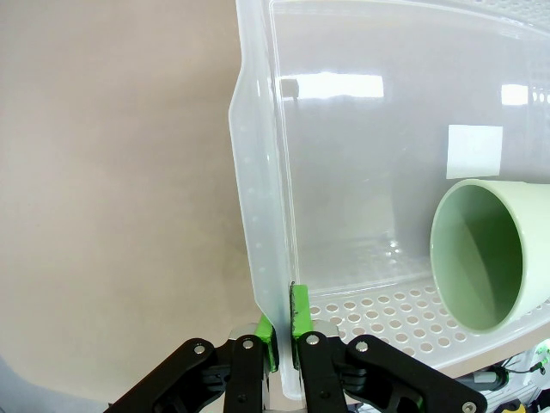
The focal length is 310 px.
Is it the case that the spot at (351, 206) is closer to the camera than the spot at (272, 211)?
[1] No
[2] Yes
1
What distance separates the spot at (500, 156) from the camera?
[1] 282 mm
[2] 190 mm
2
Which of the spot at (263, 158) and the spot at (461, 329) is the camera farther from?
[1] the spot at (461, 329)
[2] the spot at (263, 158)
1
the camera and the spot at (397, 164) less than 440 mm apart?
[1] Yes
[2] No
1
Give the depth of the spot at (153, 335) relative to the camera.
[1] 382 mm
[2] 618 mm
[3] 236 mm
3
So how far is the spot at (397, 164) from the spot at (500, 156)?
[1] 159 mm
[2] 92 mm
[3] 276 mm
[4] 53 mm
2
